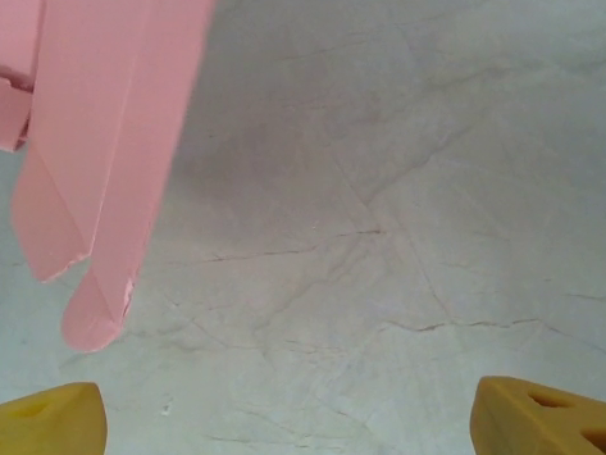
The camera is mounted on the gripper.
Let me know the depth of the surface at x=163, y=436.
Depth: 0.289 m.
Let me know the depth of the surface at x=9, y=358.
Depth: 0.355 m.
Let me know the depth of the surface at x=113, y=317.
Depth: 0.186 m.
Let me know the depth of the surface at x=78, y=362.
Depth: 0.327 m.
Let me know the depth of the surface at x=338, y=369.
Depth: 0.254 m.
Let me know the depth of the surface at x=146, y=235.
Depth: 0.166 m.
